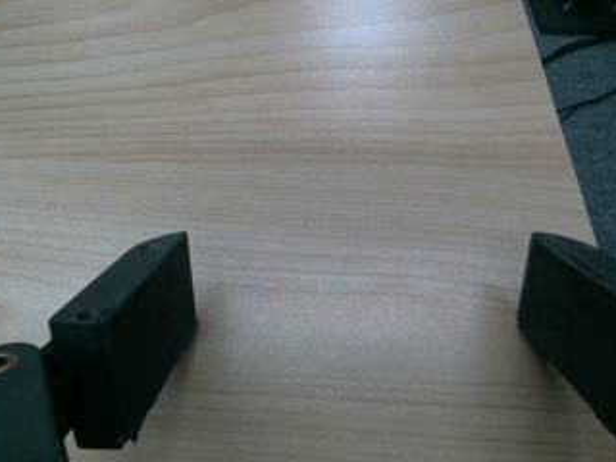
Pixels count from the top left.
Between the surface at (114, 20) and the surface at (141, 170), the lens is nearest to the surface at (141, 170).
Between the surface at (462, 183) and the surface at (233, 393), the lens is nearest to the surface at (233, 393).
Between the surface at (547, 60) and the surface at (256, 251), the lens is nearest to the surface at (256, 251).
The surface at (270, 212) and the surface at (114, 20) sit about 4 in from each other.
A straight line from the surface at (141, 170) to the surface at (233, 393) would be 3 in long.
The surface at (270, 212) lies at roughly 5 in from the camera.
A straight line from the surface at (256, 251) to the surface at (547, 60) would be 54 in long.
